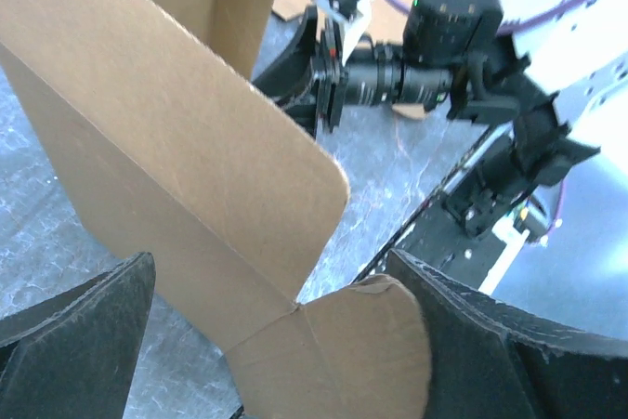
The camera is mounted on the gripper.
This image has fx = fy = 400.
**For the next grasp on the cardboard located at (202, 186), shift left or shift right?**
left

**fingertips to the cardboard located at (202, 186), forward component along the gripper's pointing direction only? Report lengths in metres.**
approximately 0.019 m

